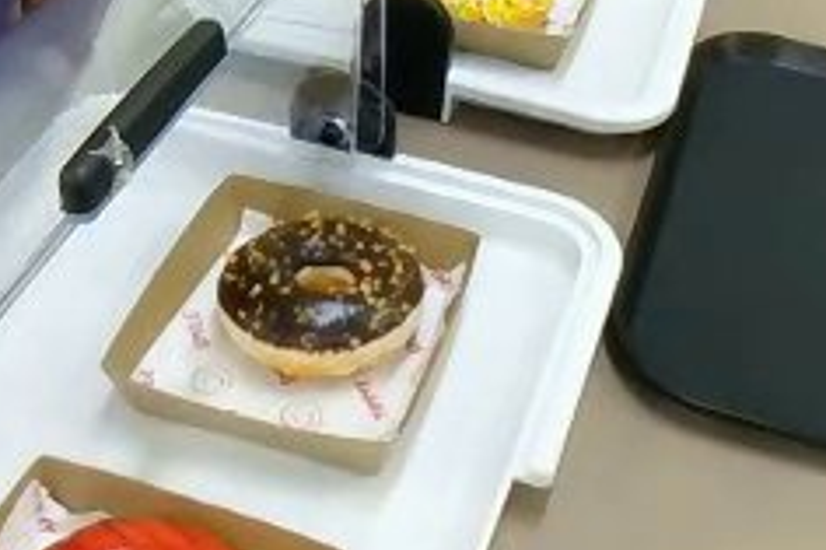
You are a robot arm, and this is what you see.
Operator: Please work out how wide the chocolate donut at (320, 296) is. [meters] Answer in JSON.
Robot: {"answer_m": 0.090}
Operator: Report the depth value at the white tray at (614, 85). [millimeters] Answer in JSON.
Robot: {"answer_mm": 744}
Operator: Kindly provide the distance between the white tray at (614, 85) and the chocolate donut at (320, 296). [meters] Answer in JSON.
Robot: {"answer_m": 0.273}
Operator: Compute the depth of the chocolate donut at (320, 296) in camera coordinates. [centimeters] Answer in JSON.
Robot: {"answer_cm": 56.5}
